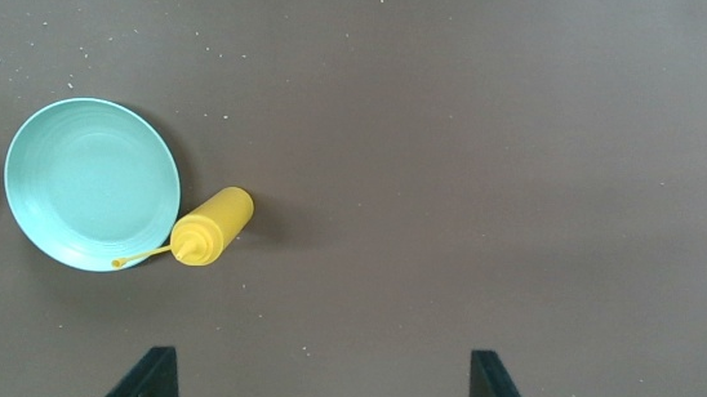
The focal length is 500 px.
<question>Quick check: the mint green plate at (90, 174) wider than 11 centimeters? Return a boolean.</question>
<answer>true</answer>
